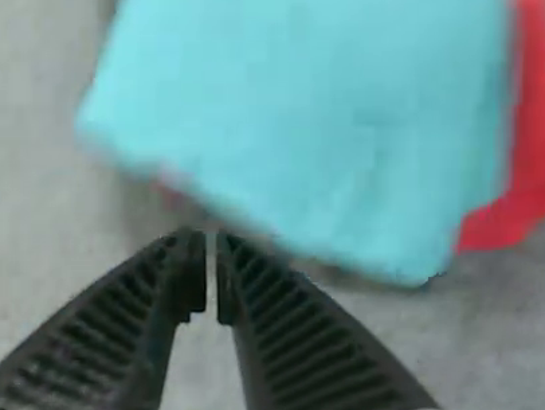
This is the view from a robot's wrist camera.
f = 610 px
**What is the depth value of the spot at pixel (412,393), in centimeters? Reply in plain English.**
Along the camera's viewing axis, the spot at pixel (412,393) is 9.0 cm out.

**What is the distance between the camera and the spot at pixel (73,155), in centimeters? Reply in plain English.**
Seen from the camera, the spot at pixel (73,155) lies at a depth of 32.0 cm.

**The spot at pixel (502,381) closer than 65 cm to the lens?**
yes

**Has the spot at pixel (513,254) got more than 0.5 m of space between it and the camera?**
no

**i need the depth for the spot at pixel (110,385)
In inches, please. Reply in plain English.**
The estimated depth of the spot at pixel (110,385) from the camera is 3.5 in.

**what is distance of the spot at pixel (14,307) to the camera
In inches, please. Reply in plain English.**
From the viewpoint of this photo, the spot at pixel (14,307) is 12.3 in away.

